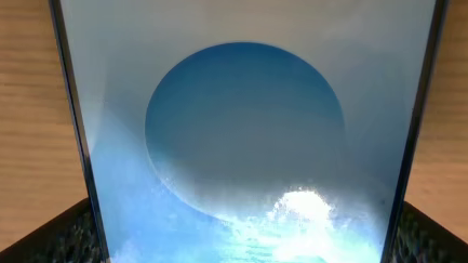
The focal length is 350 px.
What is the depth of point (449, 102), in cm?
10.3
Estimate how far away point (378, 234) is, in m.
0.088
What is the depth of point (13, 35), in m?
0.098
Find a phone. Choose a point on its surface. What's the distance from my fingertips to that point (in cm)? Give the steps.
Where the fingertips would meet: pixel (245, 220), depth: about 9.5 cm
Phone: pixel (248, 10), depth: about 6.8 cm
Ahead = object depth - fingertip depth = 6.8 - 9.5 = -2.7 cm
Right of the fingertips: about 0.1 cm
Down from the fingertips: about -5.0 cm
Total distance = sqrt(ahead^2 + right^2 + down^2) = sqrt((-2.7)^2 + 0.1^2 + (-5.0)^2) = 5.7 cm
